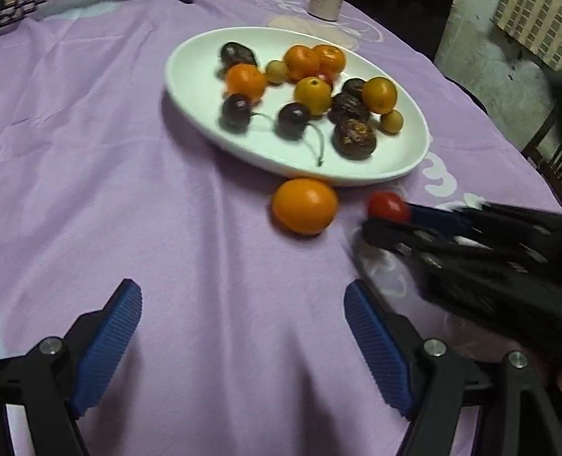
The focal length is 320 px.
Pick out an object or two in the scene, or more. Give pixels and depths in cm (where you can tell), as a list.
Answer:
- loose orange (304, 206): 19.0 cm
- white oval plate (200, 112)
- small red tomato (387, 206): 19.2 cm

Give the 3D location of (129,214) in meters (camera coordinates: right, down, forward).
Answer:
(-0.093, -0.007, 0.182)

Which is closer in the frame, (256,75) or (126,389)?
(126,389)

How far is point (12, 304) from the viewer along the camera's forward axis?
121 mm

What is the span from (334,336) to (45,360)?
14.8 cm

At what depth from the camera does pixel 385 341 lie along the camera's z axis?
8.5cm

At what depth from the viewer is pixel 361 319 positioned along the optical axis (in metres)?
0.105

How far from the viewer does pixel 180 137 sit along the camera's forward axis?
23.5 cm

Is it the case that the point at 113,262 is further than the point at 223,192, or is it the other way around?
the point at 223,192

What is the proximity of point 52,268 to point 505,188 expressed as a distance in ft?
1.460

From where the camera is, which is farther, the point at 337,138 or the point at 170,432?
the point at 337,138

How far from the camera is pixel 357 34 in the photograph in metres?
0.500

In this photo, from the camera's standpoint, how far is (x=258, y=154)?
0.194 meters

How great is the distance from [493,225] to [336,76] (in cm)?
25.2

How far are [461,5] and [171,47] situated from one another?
1.704 metres

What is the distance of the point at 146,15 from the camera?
1.229 ft

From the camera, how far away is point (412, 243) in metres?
0.153

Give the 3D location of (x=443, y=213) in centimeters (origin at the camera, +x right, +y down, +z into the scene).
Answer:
(10.5, -0.7, 18.6)
